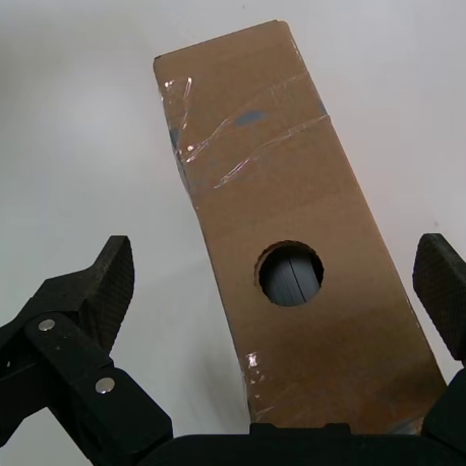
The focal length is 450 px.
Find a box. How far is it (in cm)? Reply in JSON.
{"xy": [336, 358], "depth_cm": 12.7}
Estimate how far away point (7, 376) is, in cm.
9.3
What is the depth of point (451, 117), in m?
0.425
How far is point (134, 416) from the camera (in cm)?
7.4
